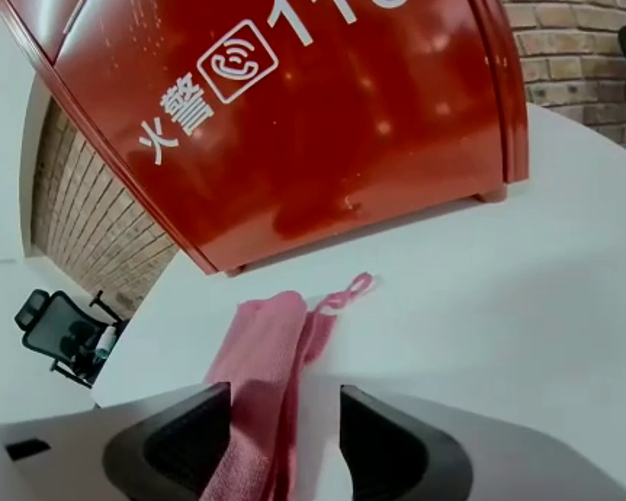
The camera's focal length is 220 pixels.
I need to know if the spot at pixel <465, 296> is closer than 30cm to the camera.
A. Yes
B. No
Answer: A
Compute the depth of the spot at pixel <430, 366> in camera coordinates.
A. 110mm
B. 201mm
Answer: A
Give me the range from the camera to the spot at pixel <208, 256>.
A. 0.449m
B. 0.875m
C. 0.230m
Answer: C
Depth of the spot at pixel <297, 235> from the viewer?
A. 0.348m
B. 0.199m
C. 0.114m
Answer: B
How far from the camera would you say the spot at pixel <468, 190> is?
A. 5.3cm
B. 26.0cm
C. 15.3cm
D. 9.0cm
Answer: C
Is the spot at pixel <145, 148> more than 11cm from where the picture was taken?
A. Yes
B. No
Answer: A
